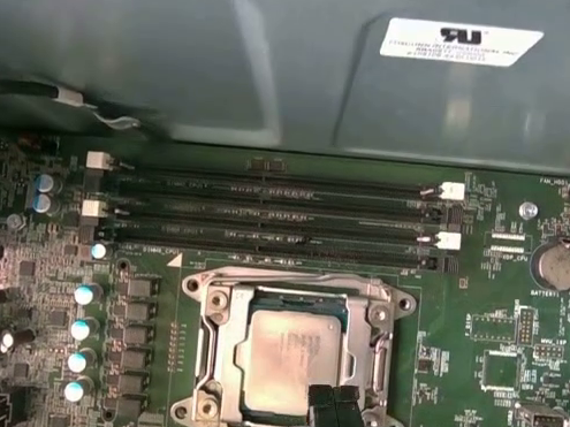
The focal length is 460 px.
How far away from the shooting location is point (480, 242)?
200 millimetres

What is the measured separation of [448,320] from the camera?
0.198 m

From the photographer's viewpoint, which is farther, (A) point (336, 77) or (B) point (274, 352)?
(B) point (274, 352)

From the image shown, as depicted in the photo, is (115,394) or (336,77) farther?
(115,394)

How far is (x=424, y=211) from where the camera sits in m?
0.197

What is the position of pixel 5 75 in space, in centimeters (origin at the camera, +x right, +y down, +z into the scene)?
(-8.9, -4.4, 15.0)

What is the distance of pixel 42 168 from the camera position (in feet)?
0.689

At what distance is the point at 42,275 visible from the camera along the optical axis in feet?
0.675

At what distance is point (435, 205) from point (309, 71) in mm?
100

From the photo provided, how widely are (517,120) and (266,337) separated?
12.6 cm

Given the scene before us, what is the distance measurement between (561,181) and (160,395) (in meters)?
0.203

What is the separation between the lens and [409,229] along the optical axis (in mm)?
198

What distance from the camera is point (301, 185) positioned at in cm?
20.3

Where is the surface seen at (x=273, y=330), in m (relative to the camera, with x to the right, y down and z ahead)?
(-0.005, 0.050, 0.192)

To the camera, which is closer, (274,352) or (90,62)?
(90,62)

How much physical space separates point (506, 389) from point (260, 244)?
126 mm

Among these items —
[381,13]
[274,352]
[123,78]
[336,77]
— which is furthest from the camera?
[274,352]

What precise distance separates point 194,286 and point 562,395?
17.1cm

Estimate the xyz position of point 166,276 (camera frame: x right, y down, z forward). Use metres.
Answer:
(-0.052, 0.028, 0.204)

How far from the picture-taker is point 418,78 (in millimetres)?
116

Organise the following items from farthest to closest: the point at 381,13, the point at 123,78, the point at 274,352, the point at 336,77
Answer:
the point at 274,352 > the point at 123,78 > the point at 336,77 > the point at 381,13

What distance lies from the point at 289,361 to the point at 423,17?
146 millimetres

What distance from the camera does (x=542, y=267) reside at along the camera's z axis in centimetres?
19.2
